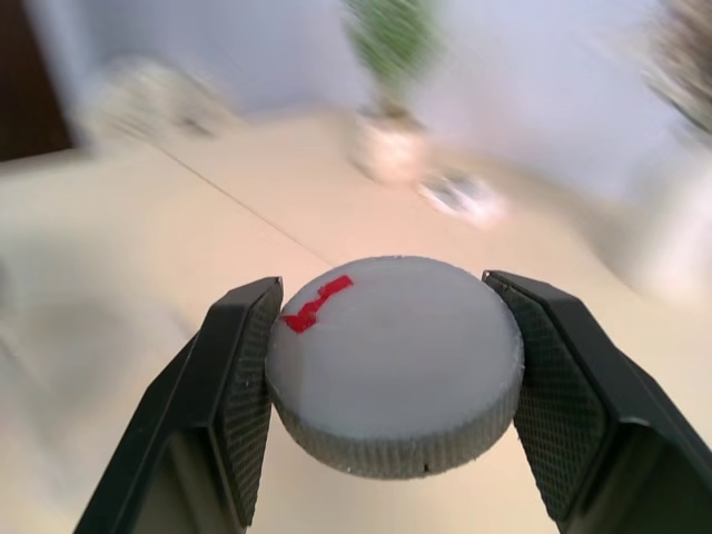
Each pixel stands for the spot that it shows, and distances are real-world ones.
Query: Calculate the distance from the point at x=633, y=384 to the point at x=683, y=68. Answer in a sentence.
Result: The direct distance between the point at x=633, y=384 and the point at x=683, y=68 works out to 36.5 cm.
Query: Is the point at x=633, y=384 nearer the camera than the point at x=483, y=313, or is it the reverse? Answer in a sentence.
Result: Checking the point at x=633, y=384 against the point at x=483, y=313, the one with less depth is the point at x=633, y=384.
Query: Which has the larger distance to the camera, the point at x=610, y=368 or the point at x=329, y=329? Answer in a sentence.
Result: Of the point at x=610, y=368 and the point at x=329, y=329, the one sitting further away is the point at x=329, y=329.
